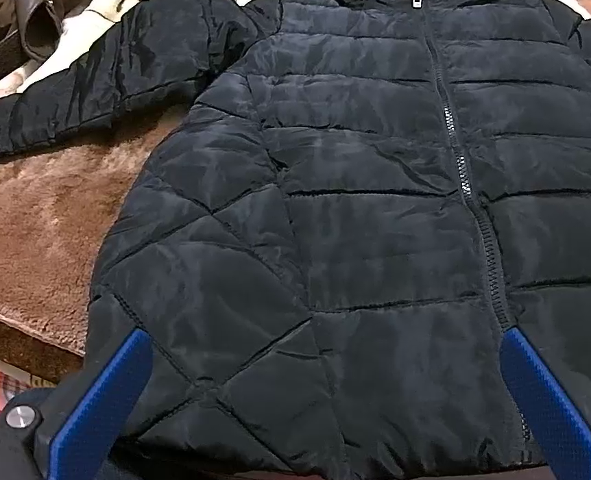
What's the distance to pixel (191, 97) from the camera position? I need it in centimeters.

The z-distance from the camera to pixel (191, 97) is 38 cm.

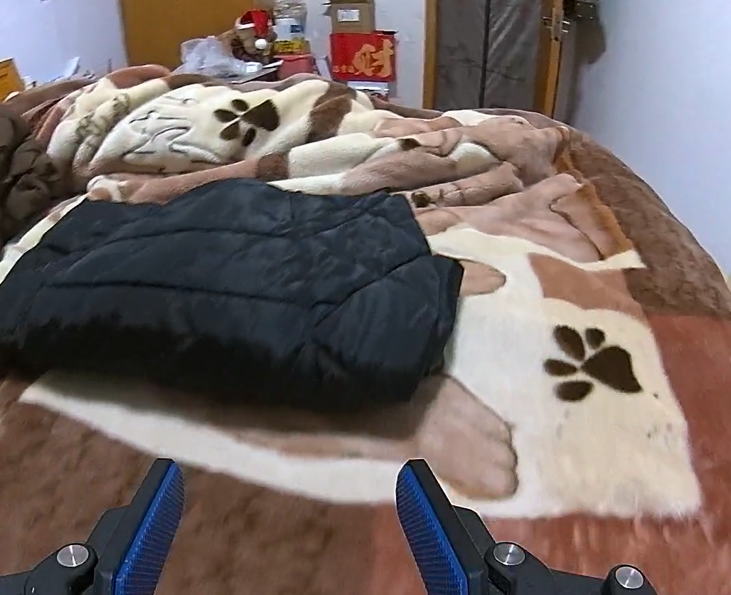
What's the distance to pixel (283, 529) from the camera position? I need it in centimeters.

The z-distance from the camera to pixel (283, 529) is 28 cm.

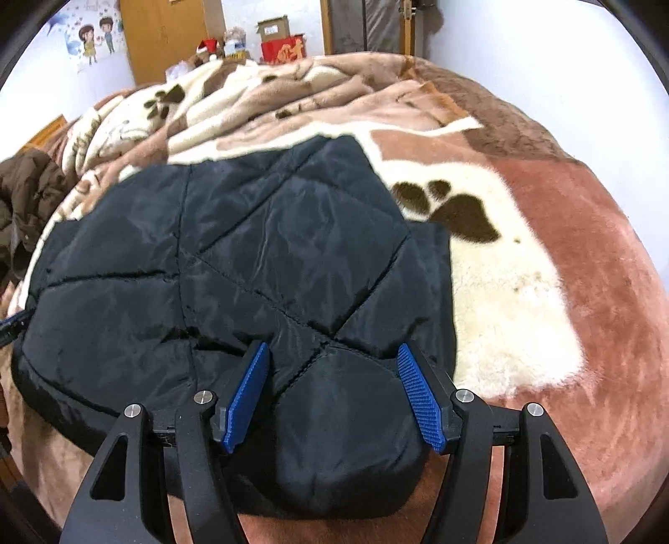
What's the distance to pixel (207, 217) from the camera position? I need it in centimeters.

The z-distance from the camera to pixel (207, 217) is 14 cm.

